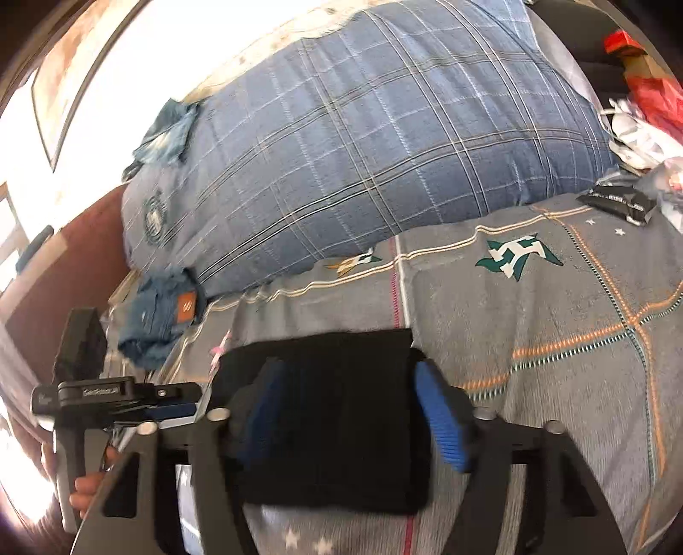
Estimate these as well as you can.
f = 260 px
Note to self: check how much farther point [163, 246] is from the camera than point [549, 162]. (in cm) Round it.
28

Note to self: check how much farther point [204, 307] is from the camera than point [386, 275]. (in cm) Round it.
25

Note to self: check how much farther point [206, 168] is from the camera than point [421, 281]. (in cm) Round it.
18

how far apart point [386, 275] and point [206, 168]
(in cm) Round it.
45

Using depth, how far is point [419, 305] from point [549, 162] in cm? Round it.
35

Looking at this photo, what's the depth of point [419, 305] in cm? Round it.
26

